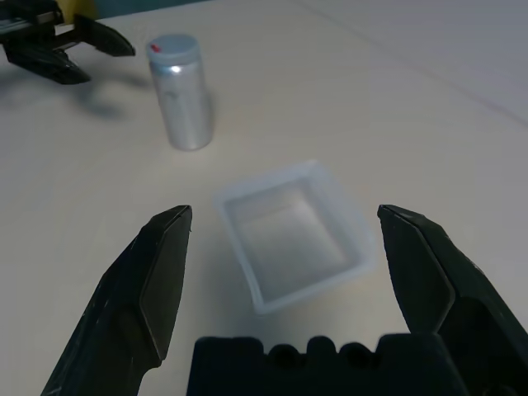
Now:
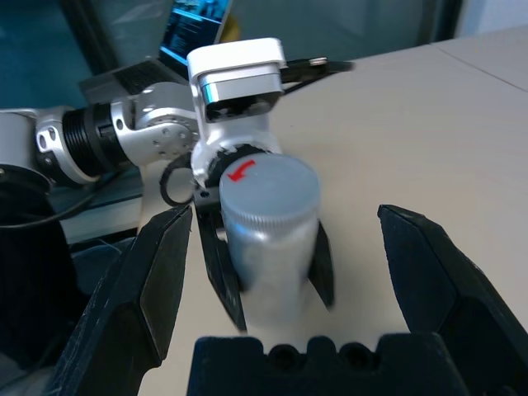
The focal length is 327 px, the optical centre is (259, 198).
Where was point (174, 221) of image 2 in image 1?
on the gripper
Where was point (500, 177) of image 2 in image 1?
[313, 86]
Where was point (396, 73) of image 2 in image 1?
[243, 13]
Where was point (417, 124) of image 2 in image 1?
[257, 52]
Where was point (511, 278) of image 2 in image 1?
[311, 148]
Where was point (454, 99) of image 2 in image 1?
[288, 33]
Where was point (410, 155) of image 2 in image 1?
[249, 75]
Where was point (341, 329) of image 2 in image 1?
[185, 199]
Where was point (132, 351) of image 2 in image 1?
on the gripper
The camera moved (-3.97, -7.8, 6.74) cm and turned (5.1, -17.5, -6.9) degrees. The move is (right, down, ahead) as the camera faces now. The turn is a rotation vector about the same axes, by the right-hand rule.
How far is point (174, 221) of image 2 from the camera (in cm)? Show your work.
Same point in image 1: it moves with the camera, so can't triangulate
Estimated depth ≈ 10.5 cm
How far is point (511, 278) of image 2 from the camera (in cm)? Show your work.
Same point in image 1: (311, 148)
Lens distortion: small
With the camera's turn undone = (311, 148) rotated by (-5.1, 17.5, 6.9) degrees = (426, 188)
Disparity in y = 188 - 278 = -90 px
Pixels from centre = 188 - 198 = -10 px
Depth = (focal length × move down - pixels from centre × move ahead) / disparity = (327 × (-7.8) - (-10) × 6.74) / (-90) = (-2550.6 - (-67.4)) / (-90) = -2483.2 / (-90) = 27.6 cm
